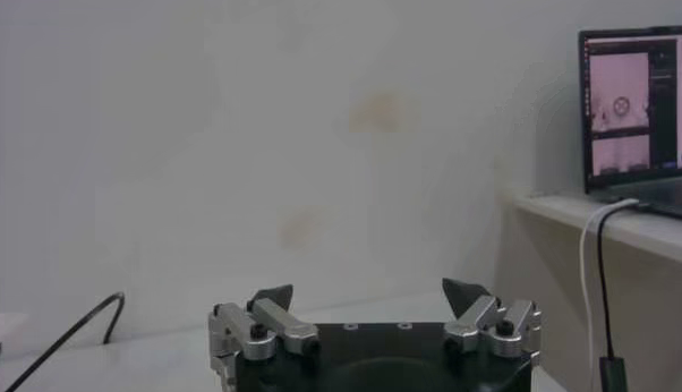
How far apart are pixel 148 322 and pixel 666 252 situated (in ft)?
2.34

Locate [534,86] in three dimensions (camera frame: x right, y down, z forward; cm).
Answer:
(33.9, -19.1, 64.4)

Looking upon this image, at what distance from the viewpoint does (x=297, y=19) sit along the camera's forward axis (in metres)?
0.57

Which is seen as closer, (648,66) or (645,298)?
(648,66)

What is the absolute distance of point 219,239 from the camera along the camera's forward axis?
60.7cm

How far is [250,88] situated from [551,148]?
535 mm

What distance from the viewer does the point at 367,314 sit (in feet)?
2.02

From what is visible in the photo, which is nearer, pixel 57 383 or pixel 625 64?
pixel 57 383

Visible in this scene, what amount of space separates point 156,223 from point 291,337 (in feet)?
1.70

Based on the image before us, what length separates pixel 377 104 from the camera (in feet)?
2.00

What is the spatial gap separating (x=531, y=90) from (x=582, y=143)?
13.4cm

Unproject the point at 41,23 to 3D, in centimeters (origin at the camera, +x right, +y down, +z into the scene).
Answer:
(-40.9, -23.5, 52.2)

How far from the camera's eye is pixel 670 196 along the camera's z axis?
49.8 centimetres

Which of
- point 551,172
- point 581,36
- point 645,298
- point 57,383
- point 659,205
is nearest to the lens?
point 659,205

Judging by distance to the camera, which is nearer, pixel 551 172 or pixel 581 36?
pixel 581 36

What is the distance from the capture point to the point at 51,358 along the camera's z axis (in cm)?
56.9

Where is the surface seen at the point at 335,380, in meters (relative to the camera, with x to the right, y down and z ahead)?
(-0.002, 0.065, 0.130)

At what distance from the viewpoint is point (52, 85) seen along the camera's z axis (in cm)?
53.5

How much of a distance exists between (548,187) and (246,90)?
561mm

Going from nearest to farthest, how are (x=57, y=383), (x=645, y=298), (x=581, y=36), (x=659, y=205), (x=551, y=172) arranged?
(x=659, y=205), (x=57, y=383), (x=581, y=36), (x=551, y=172), (x=645, y=298)

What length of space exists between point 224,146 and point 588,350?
81.3 cm

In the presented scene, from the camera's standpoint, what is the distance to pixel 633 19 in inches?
25.60

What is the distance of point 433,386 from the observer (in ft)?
0.41
